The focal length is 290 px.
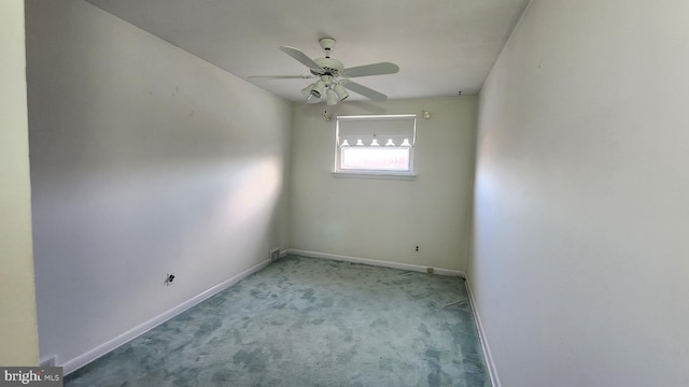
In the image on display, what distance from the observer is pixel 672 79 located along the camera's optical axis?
61 centimetres

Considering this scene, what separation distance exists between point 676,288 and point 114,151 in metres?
2.82

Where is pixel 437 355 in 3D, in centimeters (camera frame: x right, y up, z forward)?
(72, -126, 227)

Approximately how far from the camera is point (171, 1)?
1828 millimetres

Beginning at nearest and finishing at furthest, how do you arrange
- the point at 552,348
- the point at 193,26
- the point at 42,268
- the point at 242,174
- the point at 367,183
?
1. the point at 552,348
2. the point at 42,268
3. the point at 193,26
4. the point at 242,174
5. the point at 367,183

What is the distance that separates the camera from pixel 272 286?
11.3 ft

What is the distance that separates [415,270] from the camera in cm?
415

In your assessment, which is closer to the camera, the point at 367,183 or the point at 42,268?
the point at 42,268

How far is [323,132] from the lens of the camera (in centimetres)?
444

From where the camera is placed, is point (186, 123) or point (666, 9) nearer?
point (666, 9)

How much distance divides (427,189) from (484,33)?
227 cm

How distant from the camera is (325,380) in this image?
1971 millimetres

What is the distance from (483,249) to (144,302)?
9.67 ft

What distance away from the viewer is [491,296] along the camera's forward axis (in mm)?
2191

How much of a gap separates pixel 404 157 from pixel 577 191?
3246 millimetres

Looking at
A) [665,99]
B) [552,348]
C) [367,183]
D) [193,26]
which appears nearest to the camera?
[665,99]

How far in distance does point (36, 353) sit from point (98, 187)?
6.05ft

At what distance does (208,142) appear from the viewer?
9.73ft

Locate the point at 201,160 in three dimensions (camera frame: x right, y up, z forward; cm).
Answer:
(-142, 33, 291)

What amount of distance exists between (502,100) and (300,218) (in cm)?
329

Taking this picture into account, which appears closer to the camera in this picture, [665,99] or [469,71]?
[665,99]

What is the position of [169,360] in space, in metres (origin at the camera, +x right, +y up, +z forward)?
(-1.25, -1.20, 2.09)

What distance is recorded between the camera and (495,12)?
5.89 ft
